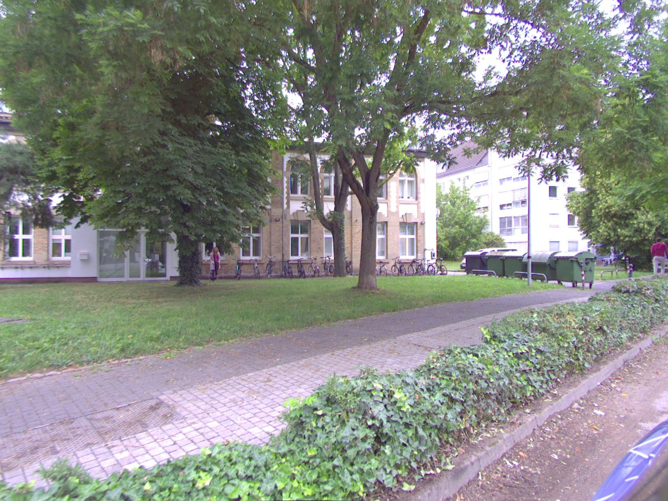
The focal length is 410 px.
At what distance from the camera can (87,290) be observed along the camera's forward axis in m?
13.9

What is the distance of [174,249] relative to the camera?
35.1 ft

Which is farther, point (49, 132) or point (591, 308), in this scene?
point (49, 132)

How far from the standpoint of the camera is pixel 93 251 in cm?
1930

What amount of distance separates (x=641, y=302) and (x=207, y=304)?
8214 millimetres

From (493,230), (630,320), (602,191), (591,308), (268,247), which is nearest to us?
(591,308)

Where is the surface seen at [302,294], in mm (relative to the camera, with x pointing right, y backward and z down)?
(-911, -11757, 1188)

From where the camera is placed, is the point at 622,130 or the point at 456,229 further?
the point at 456,229

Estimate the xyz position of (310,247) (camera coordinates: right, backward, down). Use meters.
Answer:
(-1.43, -24.82, -0.18)

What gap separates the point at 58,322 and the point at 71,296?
551cm

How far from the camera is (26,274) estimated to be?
61.0ft

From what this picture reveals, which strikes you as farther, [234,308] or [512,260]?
[512,260]

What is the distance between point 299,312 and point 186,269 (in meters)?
8.65

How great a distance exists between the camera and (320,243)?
2485cm

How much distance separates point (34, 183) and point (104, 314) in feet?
29.3

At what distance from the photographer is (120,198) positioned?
29.8ft

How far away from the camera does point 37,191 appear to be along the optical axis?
16.7 m

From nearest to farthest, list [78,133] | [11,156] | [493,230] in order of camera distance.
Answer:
[78,133], [11,156], [493,230]

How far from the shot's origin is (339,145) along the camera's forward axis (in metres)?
4.43

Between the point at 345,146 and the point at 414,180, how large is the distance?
77.2 feet

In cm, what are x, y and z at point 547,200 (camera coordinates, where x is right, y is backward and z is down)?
(2401, -4826, -549)

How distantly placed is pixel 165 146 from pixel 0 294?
868 centimetres

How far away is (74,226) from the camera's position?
15.8 metres
